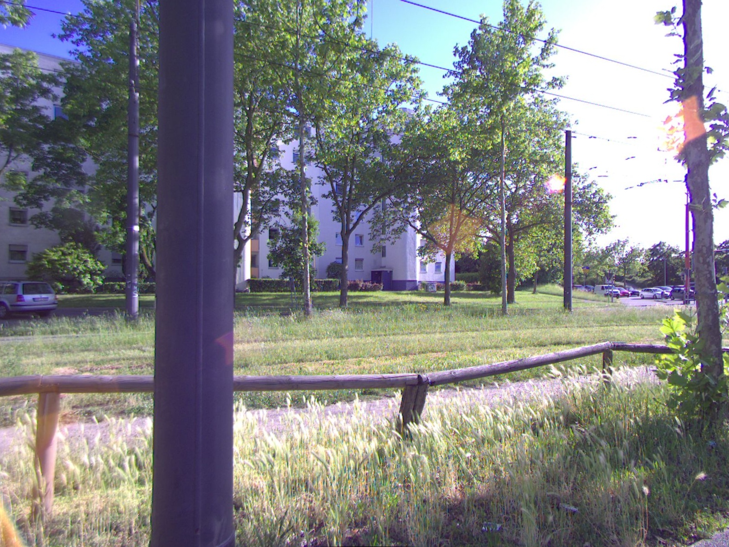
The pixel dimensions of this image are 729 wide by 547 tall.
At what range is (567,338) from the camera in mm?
10885

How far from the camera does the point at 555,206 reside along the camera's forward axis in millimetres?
28819

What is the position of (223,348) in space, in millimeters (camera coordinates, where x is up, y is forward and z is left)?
(-1289, 8099, 2530)

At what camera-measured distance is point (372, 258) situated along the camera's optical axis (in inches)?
2134

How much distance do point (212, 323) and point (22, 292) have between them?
11.5 metres

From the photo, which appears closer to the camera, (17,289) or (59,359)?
(59,359)

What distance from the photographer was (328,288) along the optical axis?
40.1 metres

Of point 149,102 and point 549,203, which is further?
point 549,203

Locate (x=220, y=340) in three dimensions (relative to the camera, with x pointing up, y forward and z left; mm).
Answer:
(-1406, 9863, 3154)

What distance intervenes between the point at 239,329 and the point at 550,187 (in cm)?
2481

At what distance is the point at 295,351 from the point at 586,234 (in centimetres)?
3177

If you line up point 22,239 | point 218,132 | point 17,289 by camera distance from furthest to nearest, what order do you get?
point 22,239, point 17,289, point 218,132

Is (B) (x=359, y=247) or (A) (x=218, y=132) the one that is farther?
(B) (x=359, y=247)

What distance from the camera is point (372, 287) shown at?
158 ft

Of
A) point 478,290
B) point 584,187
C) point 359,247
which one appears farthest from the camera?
point 359,247

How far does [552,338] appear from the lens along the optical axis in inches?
419

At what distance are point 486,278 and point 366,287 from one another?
44.7 feet

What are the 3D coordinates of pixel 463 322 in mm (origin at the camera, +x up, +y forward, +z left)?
(-1502, 14143, -3125)

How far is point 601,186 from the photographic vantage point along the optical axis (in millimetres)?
32155

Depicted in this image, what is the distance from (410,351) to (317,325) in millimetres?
4016

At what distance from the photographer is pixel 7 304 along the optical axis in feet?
57.7

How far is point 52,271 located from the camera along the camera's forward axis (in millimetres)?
32751

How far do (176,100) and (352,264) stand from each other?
50.8m
